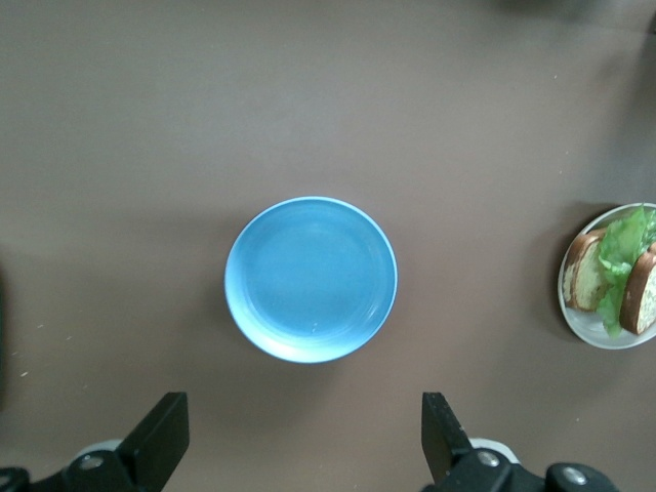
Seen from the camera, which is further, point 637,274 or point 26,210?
point 637,274

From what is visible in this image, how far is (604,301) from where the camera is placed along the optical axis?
48.2cm

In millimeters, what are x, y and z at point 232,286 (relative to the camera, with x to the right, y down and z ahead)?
(-113, 41, 451)

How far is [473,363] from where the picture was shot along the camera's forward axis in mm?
540

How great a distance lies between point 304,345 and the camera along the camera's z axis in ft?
1.58

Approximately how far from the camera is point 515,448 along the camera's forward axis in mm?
579

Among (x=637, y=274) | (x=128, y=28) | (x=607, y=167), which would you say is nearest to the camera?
(x=128, y=28)

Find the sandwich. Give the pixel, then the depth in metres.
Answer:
[620, 271], 0.474 metres

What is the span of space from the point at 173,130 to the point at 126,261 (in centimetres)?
15.7

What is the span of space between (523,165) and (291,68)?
303 mm

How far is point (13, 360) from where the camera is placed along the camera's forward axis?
0.45m

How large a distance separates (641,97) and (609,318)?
27.9cm

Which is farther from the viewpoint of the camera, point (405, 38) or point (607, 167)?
point (607, 167)

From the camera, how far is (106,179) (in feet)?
1.41

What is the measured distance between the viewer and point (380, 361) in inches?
20.47

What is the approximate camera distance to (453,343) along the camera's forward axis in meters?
0.53

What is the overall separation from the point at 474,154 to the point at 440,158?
0.142 ft

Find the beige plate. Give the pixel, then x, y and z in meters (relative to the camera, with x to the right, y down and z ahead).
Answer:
(595, 332), at (0.360, 0.113, 0.538)

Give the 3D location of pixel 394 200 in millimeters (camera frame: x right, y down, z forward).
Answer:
(75, -60, 478)
